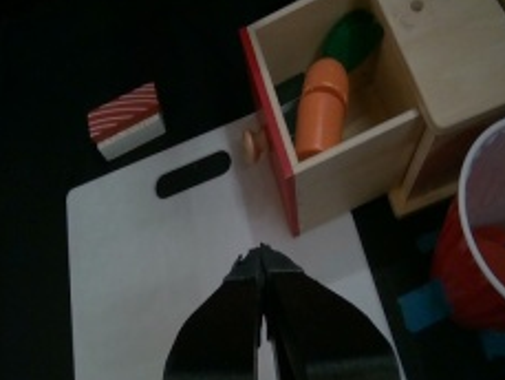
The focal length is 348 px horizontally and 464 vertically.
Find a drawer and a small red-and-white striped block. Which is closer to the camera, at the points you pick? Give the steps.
Drawer: at (349, 175), depth ≈ 27.1 cm
Small red-and-white striped block: at (122, 116), depth ≈ 36.1 cm
Comparison: 27.1 < 36.1
Closer: drawer
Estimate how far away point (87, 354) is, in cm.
31.2
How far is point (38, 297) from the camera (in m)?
0.34
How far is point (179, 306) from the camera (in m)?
0.32
